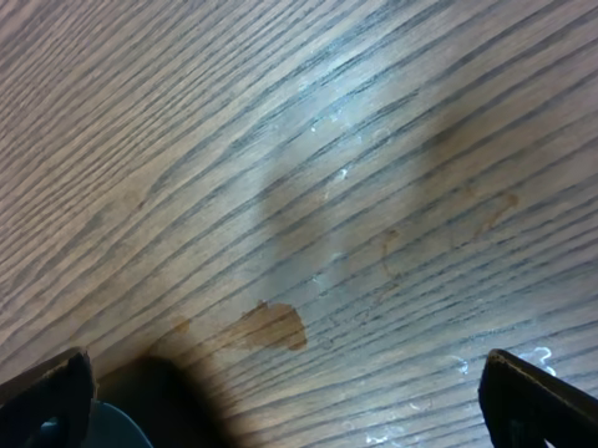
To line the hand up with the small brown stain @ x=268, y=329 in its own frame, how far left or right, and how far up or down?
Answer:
left 0.008 m and down 0.052 m
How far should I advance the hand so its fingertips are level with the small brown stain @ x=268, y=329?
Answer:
around 0.079 m
